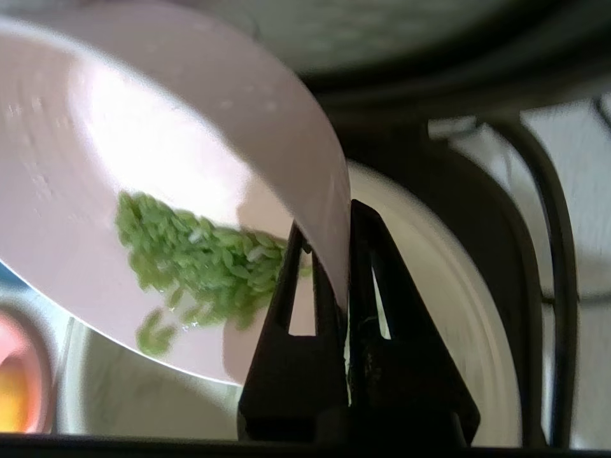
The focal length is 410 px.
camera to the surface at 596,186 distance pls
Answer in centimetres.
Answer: 32.8 cm
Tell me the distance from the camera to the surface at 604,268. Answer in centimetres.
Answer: 32.0 cm
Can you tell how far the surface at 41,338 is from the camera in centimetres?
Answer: 45.4 cm
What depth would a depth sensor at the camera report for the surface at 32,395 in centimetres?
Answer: 42.6 cm
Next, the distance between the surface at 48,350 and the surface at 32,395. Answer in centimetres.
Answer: 4.7 cm
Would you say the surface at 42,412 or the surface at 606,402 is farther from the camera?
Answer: the surface at 42,412
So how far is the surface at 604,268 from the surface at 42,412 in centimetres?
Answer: 54.0 cm
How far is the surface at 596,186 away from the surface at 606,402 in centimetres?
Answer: 16.3 cm
